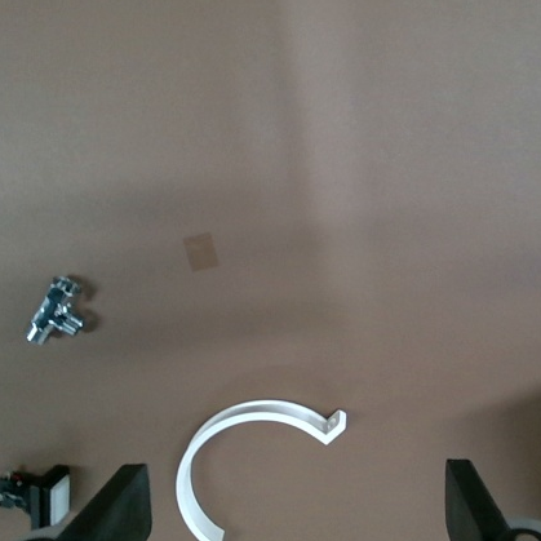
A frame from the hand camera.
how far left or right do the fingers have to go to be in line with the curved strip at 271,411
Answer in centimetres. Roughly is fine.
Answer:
Maybe 4 cm to the left.
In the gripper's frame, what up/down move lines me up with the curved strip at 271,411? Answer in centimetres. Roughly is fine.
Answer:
Move the gripper 8 cm down.
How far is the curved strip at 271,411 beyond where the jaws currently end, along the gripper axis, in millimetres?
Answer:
The curved strip at 271,411 is 280 mm ahead.
